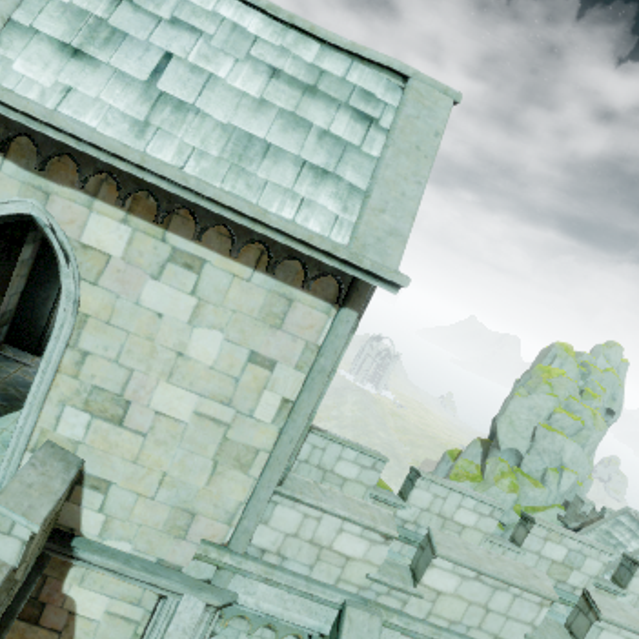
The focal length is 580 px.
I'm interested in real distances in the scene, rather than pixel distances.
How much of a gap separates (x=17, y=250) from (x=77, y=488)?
22.6ft

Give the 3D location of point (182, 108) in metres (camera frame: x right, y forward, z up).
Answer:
(-1.82, 7.70, 2.76)

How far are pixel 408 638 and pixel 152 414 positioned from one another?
18.8ft

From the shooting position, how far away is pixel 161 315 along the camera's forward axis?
8314 millimetres

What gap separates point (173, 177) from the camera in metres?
7.32

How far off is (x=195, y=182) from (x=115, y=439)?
3.99 meters

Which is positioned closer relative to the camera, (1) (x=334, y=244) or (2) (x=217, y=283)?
(1) (x=334, y=244)

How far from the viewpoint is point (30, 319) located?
14493 mm

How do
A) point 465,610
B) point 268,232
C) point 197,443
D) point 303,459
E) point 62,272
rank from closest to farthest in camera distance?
point 268,232
point 62,272
point 197,443
point 465,610
point 303,459

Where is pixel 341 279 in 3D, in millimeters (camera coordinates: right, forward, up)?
(291, 8468, 563)

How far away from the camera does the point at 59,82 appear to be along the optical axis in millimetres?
7258

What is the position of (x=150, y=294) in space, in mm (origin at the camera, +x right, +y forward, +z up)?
(-2441, 8242, 352)

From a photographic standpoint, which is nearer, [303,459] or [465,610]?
[465,610]

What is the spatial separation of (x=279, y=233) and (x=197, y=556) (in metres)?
5.16

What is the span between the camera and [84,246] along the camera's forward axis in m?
8.01

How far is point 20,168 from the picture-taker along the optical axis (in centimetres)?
774

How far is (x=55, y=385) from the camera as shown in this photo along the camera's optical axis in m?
8.26

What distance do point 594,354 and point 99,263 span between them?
69313 mm

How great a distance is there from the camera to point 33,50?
7271mm

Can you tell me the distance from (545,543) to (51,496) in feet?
36.4

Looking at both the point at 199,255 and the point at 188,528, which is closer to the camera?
the point at 199,255

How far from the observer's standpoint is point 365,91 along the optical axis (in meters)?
8.69

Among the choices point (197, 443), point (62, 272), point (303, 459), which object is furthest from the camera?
point (303, 459)
